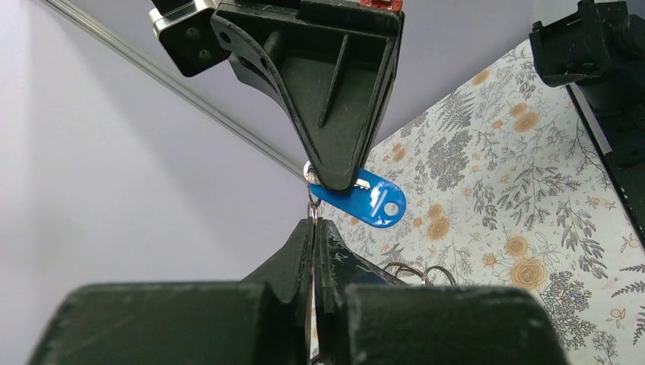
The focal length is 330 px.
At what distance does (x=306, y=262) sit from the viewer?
0.092 metres

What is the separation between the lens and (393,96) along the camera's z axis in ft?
2.716

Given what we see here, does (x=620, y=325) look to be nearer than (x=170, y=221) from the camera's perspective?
Yes

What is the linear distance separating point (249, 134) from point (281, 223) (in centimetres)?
29.3

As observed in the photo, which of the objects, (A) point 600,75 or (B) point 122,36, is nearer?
(A) point 600,75

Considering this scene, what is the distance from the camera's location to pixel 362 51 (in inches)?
6.32

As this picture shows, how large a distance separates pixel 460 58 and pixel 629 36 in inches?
16.57

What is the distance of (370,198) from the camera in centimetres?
13.8

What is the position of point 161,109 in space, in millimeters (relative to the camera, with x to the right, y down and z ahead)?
(-445, -209, 891)

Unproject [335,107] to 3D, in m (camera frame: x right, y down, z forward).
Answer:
(0.005, -0.037, 0.156)

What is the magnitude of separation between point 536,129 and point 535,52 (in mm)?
163

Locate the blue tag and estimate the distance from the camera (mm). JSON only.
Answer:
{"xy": [369, 201], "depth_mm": 138}

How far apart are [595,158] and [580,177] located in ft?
0.094

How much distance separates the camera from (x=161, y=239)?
750 mm

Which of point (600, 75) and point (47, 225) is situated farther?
point (47, 225)

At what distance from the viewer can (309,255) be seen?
0.098 m

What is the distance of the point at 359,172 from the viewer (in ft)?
0.472

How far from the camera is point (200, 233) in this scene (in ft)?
2.658
